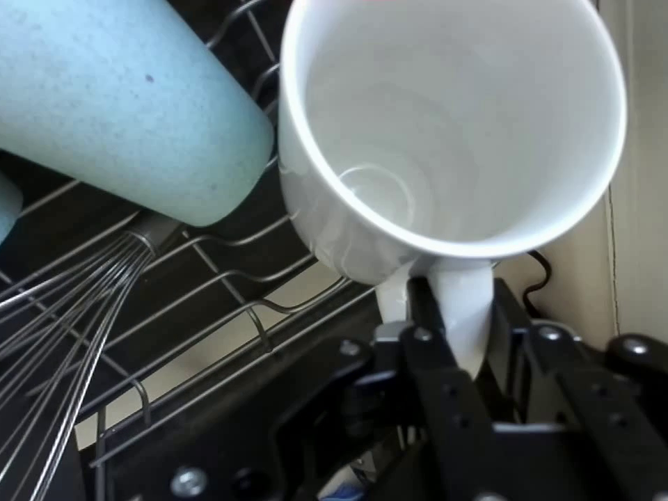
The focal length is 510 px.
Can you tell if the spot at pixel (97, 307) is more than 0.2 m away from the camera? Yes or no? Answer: Yes
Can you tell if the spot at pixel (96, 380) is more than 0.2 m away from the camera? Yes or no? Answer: Yes
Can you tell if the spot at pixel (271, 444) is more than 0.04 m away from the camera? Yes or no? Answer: Yes
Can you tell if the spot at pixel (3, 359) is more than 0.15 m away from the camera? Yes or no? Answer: Yes
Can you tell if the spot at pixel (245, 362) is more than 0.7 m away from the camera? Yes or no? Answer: No
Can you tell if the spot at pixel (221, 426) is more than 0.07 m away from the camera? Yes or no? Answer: Yes
